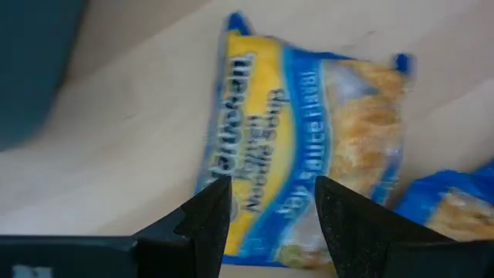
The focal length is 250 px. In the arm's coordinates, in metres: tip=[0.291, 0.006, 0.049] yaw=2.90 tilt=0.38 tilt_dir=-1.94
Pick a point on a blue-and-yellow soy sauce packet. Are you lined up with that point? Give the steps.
Blue-and-yellow soy sauce packet: at (309, 147)
Spot straight below the gripper: (264, 177)
Gap right in the image ≈ 0.026 m
Gap up in the image ≈ 0.017 m
Image right, in the arm's axes = (cos(yaw), sin(yaw)) = (cos(2.90), sin(2.90)) = (-0.971, 0.239)
Image up, in the arm's axes = (-sin(yaw), cos(yaw)) = (-0.239, -0.971)
Move = gap right × image right + gap up × image up = 0.026 × (-0.971, 0.239) + 0.017 × (-0.239, -0.971) = (-0.029, -0.010) m
Target = tip + move = (0.291, 0.006) + (-0.029, -0.010) = (0.262, -0.004) m
Distance to move = √((-0.029)² + (-0.010)²) = 0.031 m
Lined up (within 0.02 m)? 0.031 ≥ 0.02, so no
